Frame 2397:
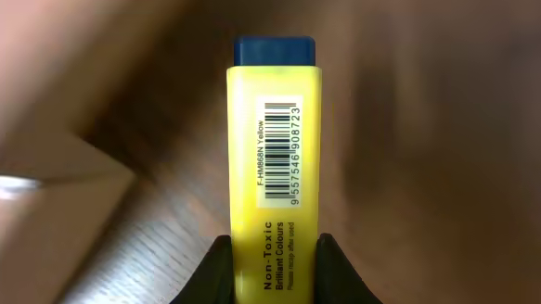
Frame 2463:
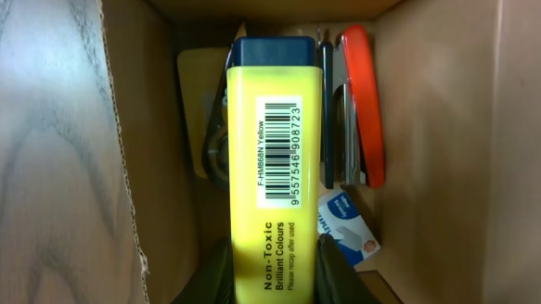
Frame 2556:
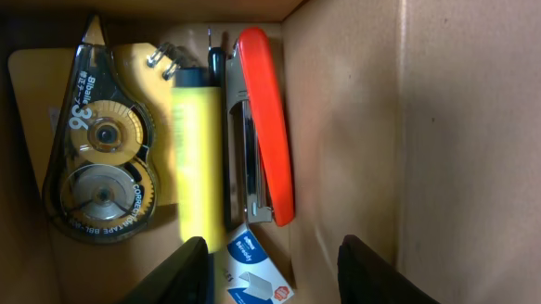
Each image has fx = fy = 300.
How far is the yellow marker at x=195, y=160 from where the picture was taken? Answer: From the viewpoint of this photo, the yellow marker at x=195, y=160 is 14.1 centimeters away.
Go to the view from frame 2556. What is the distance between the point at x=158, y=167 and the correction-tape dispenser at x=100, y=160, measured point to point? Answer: A string stretched from the point at x=158, y=167 to the correction-tape dispenser at x=100, y=160 would measure 2.6 centimeters.
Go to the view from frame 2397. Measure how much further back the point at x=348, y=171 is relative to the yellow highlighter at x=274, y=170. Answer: The camera's distance to the point at x=348, y=171 is greater than its distance to the yellow highlighter at x=274, y=170 by 12.4 centimeters.
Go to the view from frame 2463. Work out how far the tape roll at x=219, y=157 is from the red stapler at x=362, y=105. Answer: A straight line from the tape roll at x=219, y=157 to the red stapler at x=362, y=105 would be 9.4 centimeters long.
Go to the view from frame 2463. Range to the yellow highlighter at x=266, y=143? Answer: The estimated depth of the yellow highlighter at x=266, y=143 from the camera is 7.5 centimeters.
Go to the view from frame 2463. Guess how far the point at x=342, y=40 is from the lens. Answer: Along the camera's viewing axis, the point at x=342, y=40 is 18.1 centimeters out.
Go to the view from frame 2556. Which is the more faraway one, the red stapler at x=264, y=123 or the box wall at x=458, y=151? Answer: Checking the red stapler at x=264, y=123 against the box wall at x=458, y=151, the farther from the camera turns out to be the red stapler.
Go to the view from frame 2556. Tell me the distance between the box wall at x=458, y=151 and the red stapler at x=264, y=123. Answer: From the box wall at x=458, y=151 to the red stapler at x=264, y=123 it is 8.7 centimeters.
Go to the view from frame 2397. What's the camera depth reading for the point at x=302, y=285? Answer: The camera sees the point at x=302, y=285 at a depth of 8.0 centimeters.
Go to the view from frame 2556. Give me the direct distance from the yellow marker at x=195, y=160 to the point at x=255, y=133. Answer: The point at x=255, y=133 lies at a distance from the yellow marker at x=195, y=160 of about 3.4 centimeters.
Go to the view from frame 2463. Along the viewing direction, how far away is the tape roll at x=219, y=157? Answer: The tape roll at x=219, y=157 lies at roughly 17.9 centimeters from the camera.
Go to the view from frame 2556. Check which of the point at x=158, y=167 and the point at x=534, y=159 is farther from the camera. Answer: Comparing the point at x=534, y=159 and the point at x=158, y=167, the more distant object is the point at x=158, y=167.
